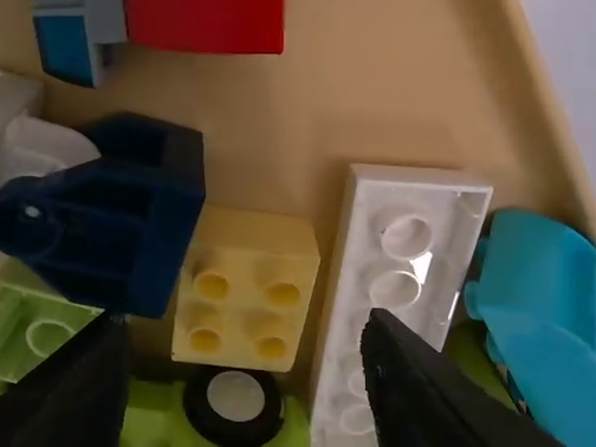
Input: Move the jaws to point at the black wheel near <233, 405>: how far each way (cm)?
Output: Shift it 0.3 centimetres left and 4.6 centimetres down.
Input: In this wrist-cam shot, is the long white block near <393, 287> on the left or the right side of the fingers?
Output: I'm going with right.
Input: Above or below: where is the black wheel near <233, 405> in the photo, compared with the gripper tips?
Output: The black wheel near <233, 405> appears below the gripper tips in the photo.
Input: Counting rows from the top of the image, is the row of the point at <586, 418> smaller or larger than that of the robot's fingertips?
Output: The row number is larger for the point at <586, 418>.
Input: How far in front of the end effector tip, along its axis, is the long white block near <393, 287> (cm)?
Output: 2.7 centimetres from the fingertips.
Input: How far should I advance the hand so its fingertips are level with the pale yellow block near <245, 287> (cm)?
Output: Roughly 1.7 centimetres.
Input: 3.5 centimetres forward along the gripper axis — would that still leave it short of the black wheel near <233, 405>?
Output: no
